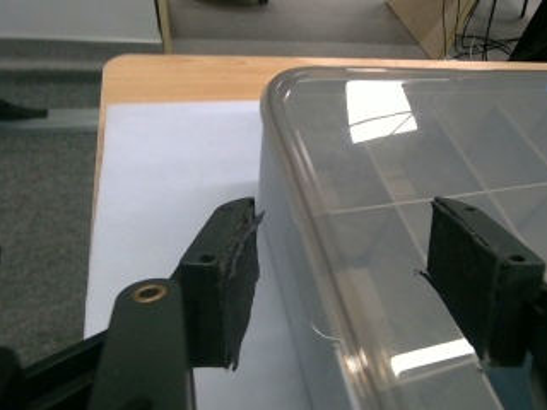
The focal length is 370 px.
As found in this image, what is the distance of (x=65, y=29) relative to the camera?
1191mm

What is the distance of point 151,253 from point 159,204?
3.5 cm

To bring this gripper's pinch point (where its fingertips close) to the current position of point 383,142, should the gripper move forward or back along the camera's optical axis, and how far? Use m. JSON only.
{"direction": "forward", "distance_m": 0.086}

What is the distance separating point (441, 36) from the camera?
1557 mm

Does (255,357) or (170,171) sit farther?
(170,171)

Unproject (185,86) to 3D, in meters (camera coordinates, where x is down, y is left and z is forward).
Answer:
(-0.108, 0.079, 0.345)

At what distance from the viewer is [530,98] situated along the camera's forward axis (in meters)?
0.247

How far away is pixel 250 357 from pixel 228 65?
0.286m

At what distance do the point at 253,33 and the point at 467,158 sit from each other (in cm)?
151.2

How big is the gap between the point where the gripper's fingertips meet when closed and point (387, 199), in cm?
7.6

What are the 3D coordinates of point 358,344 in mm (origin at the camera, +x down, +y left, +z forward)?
(45, -28, 119)

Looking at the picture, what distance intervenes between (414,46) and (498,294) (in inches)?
74.14

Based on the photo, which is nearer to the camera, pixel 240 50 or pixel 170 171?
pixel 170 171

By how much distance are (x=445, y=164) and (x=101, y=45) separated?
1.338 m

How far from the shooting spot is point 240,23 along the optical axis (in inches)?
62.08

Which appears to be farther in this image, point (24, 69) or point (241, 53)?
point (241, 53)

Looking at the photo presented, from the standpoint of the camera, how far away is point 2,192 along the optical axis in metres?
0.961

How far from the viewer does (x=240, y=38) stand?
1506 mm

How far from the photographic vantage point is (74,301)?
0.819 meters

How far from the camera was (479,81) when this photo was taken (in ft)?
0.796

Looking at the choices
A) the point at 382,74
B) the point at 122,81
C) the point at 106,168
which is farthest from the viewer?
the point at 122,81

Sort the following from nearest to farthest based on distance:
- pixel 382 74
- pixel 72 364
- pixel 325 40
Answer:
pixel 72 364 < pixel 382 74 < pixel 325 40

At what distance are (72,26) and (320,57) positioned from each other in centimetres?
87.0

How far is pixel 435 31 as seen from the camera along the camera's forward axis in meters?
1.582

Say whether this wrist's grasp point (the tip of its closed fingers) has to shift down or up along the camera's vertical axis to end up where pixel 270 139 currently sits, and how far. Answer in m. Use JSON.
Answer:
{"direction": "up", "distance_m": 0.038}

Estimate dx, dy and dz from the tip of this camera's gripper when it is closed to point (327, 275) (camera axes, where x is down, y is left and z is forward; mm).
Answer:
(17, 1, 17)

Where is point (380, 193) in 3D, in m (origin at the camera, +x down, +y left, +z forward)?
(-0.005, -0.053, 0.179)
